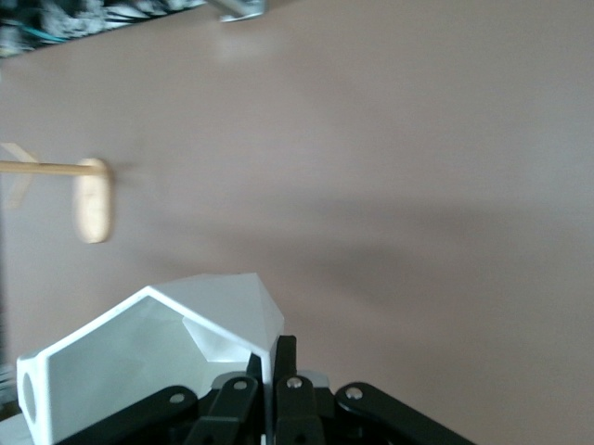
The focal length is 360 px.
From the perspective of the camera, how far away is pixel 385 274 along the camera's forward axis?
49.7 cm

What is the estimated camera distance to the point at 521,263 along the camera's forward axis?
0.403m

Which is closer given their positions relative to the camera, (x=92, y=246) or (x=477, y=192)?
(x=477, y=192)

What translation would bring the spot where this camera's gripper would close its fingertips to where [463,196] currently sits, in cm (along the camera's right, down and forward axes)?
(20.9, -9.3, 26.8)

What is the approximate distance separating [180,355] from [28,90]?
1324 millimetres

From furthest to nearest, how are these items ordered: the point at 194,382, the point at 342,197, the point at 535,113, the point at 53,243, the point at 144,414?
the point at 53,243, the point at 342,197, the point at 535,113, the point at 194,382, the point at 144,414

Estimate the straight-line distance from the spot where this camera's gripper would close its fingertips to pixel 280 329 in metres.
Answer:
0.011

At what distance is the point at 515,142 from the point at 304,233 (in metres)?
0.307

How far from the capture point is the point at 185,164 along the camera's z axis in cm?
71.9

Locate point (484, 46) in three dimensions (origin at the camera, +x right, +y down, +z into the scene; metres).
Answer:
(0.212, -0.203, 0.406)

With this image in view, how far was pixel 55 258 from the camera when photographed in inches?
43.80

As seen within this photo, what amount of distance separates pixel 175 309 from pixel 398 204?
390 mm

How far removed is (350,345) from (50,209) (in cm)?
105.1

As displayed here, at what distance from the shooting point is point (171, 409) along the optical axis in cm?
10.3

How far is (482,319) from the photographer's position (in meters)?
0.431

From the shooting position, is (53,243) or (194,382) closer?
(194,382)

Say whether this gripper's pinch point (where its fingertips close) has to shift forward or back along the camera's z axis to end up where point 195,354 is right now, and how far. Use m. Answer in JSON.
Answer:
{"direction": "forward", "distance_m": 0.020}

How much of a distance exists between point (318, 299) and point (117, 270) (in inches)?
23.68

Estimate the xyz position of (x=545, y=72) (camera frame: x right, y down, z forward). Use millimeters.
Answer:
(260, -160, 377)

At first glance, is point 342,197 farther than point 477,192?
Yes

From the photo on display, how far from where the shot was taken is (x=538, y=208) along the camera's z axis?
0.389 meters

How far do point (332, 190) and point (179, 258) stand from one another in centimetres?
39.6

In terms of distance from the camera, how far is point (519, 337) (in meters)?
0.410

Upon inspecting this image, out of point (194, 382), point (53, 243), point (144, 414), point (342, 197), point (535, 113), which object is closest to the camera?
point (144, 414)

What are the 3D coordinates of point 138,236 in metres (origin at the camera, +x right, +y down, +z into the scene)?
(-0.377, 0.030, 0.840)

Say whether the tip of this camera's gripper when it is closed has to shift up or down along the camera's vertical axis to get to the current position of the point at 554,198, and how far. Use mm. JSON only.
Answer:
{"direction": "up", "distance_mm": 87}

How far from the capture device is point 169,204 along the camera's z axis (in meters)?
0.760
